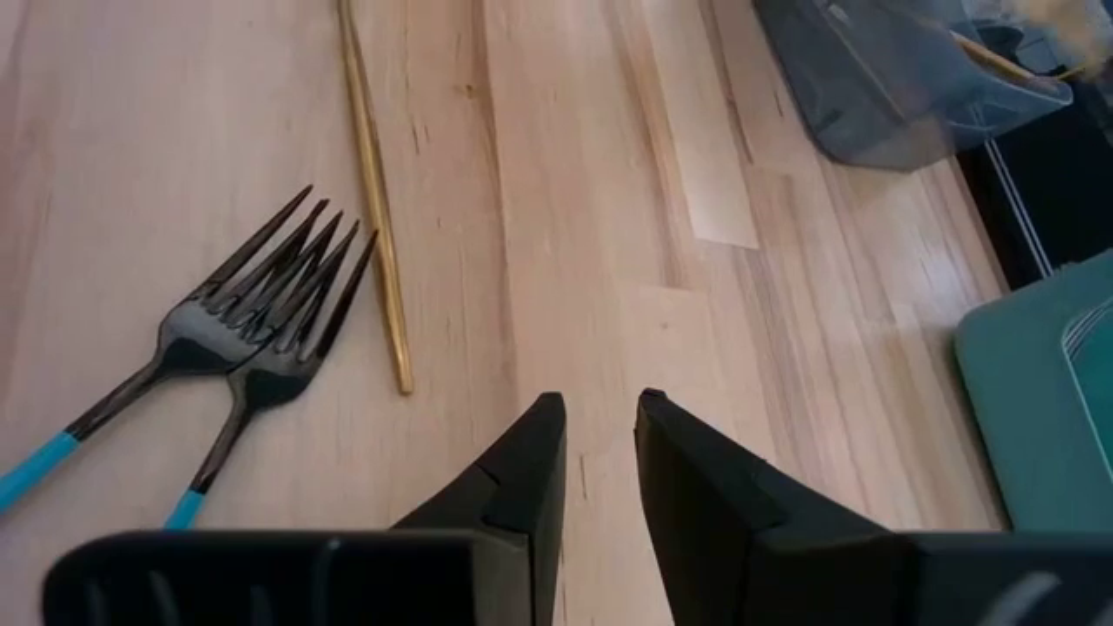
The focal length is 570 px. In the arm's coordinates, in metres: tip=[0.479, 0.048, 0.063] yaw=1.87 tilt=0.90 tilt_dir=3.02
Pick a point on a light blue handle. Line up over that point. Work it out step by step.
Light blue handle: pixel (186, 501)
Where the gripper would land: (480, 471)
Gap right in the picture ≈ -0.072 m
Gap up in the picture ≈ -0.013 m
Picture right, in the arm's axes = (cos(yaw), sin(yaw)) = (cos(1.87), sin(1.87)) = (-0.295, 0.956)
Picture up, in the arm's axes = (-sin(yaw), cos(yaw)) = (-0.956, -0.295)
Move = gap right · picture right + gap up · picture up = -0.072 · (-0.295, 0.956) + (-0.013) · (-0.956, -0.295) = (0.034, -0.065) m
Goal = tip + move = (0.479, 0.048) + (0.034, -0.065) = (0.513, -0.017) m
Length of the move = √(0.034² + (-0.065)²) = 0.073 m
Lined up before moving (within 0.02 m)? 0.073 ≥ 0.02, so no
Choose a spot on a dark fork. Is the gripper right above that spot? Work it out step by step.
Dark fork: pixel (268, 381)
Where the gripper would land: (480, 471)
Gap right in the picture ≈ -0.060 m
Gap up in the picture ≈ 0.018 m
Picture right, in the arm's axes = (cos(yaw), sin(yaw)) = (cos(1.87), sin(1.87)) = (-0.295, 0.956)
Picture up, in the arm's axes = (-sin(yaw), cos(yaw)) = (-0.956, -0.295)
Move = gap right · picture right + gap up · picture up = -0.060 · (-0.295, 0.956) + 0.018 · (-0.956, -0.295) = (0.000, -0.063) m
Goal = tip + move = (0.479, 0.048) + (0.000, -0.063) = (0.479, -0.015) m
Length of the move = √(0.000² + (-0.063)²) = 0.063 m
Lined up (within 0.02 m)? 0.063 ≥ 0.02, so no
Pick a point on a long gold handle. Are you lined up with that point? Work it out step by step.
Long gold handle: pixel (350, 40)
Where the gripper would land: (480, 471)
Gap right in the picture ≈ -0.060 m
Gap up in the picture ≈ 0.143 m
Picture right, in the arm's axes = (cos(yaw), sin(yaw)) = (cos(1.87), sin(1.87)) = (-0.295, 0.956)
Picture up, in the arm's axes = (-sin(yaw), cos(yaw)) = (-0.956, -0.295)
Move = gap right · picture right + gap up · picture up = -0.060 · (-0.295, 0.956) + 0.143 · (-0.956, -0.295) = (-0.119, -0.100) m
Goal = tip + move = (0.479, 0.048) + (-0.119, -0.100) = (0.360, -0.052) m
Length of the move = √((-0.119)² + (-0.100)²) = 0.155 m
Lined up (within 0.02 m)? 0.155 ≥ 0.02, so no
